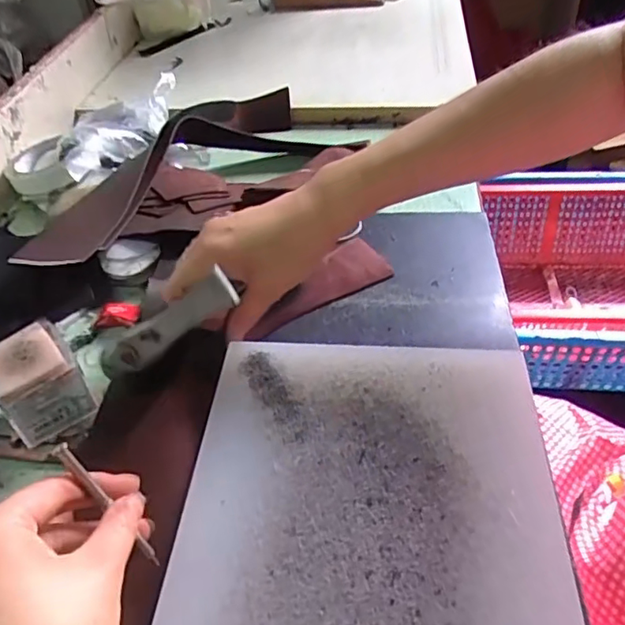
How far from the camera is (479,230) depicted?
20.23 inches

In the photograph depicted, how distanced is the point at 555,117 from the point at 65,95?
1.980 feet

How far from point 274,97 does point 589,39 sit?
0.44m

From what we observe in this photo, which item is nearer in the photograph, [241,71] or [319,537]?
[319,537]

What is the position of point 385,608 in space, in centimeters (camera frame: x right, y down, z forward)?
(3.4, 13.9, 26.4)

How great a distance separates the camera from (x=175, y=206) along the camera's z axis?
1.810ft

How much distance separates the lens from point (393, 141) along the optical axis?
0.37 m

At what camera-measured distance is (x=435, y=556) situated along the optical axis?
0.920ft

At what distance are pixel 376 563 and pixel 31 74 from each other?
65.8cm

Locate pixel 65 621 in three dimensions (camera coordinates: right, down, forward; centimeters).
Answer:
(-8.8, 11.0, 20.1)

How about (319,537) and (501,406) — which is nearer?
(319,537)

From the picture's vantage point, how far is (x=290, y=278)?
14.91 inches

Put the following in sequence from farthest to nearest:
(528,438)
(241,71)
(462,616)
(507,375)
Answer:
(241,71), (507,375), (528,438), (462,616)

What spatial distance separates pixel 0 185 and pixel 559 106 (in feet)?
1.80

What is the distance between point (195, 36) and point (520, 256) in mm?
650

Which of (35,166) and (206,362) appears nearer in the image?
(206,362)

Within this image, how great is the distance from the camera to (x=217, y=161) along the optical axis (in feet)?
2.14

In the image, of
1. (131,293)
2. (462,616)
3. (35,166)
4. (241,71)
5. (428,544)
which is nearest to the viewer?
(462,616)

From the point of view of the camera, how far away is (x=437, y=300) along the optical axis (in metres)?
0.46

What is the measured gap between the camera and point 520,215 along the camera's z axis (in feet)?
2.94

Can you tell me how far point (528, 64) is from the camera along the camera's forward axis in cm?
36.7

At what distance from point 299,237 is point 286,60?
674 mm

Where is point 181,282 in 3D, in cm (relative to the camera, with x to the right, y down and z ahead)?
(-8.6, -2.0, 37.0)
